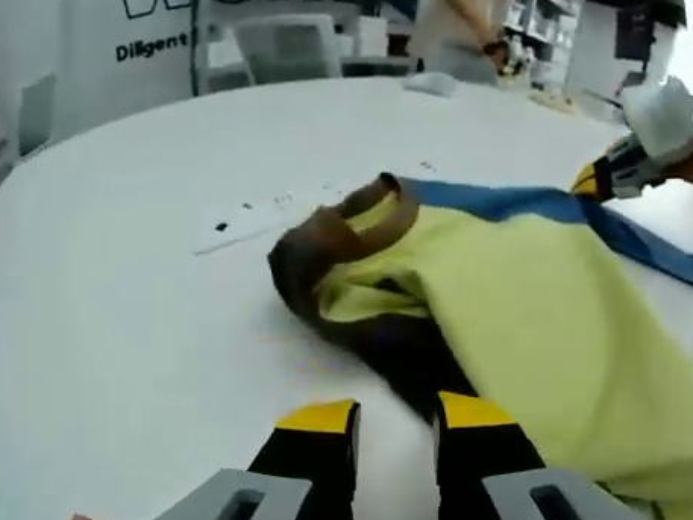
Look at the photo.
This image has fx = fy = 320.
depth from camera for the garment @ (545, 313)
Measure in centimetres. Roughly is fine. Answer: 15 centimetres
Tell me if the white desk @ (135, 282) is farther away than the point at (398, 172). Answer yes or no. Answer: No
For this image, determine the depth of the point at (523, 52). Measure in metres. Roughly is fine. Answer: 0.91 metres
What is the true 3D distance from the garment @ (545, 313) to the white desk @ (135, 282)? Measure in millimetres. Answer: 263 millimetres
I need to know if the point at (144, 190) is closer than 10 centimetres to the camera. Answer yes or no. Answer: No
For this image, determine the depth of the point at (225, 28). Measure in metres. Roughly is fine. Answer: 1.49 metres
